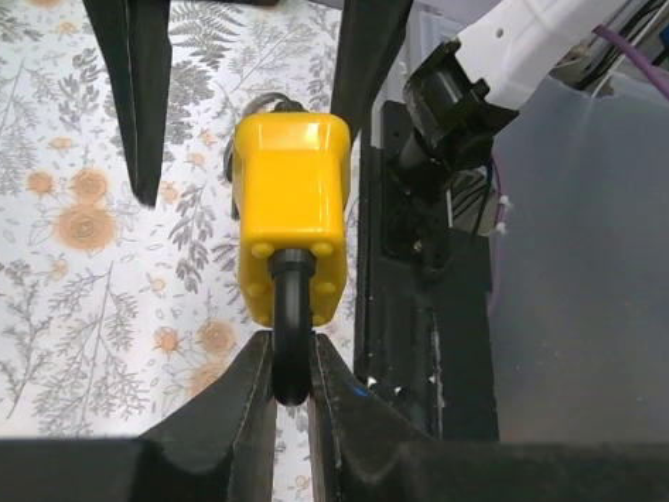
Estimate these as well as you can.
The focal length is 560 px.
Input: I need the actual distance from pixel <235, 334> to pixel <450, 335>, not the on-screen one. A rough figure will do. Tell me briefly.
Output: 194 millimetres or so.
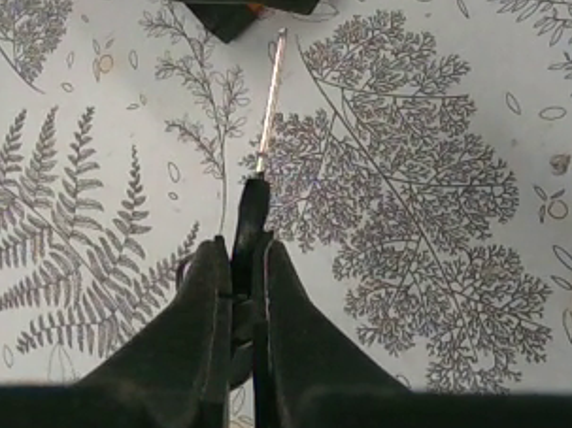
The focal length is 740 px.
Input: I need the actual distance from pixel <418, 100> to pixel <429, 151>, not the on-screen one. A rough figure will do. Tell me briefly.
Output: 18 millimetres or so.
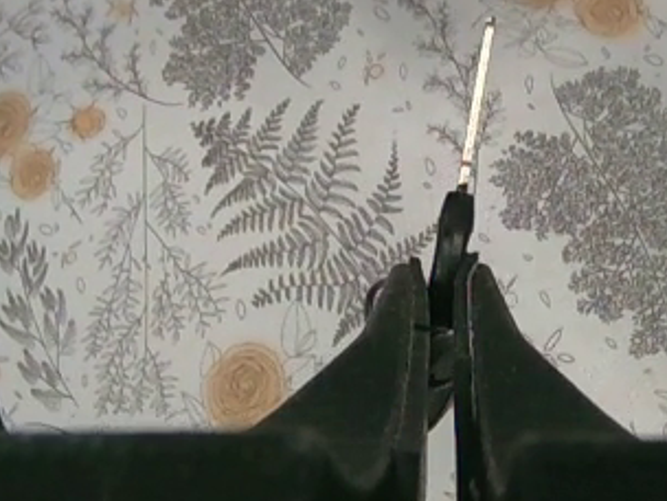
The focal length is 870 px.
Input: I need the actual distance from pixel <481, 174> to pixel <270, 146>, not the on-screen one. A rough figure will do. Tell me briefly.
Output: 108 millimetres or so.
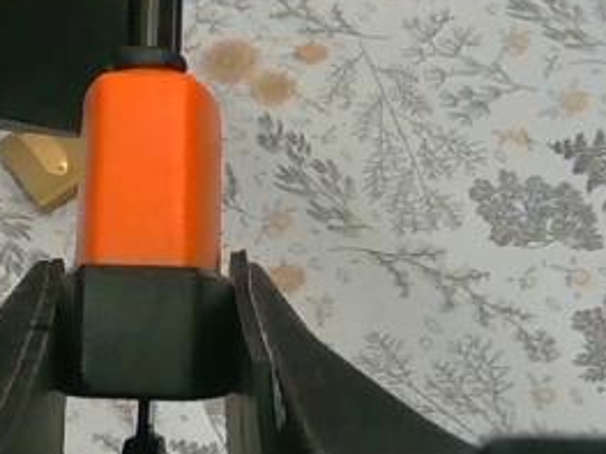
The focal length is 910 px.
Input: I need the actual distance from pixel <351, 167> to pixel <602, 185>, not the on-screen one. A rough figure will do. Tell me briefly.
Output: 140 millimetres or so.
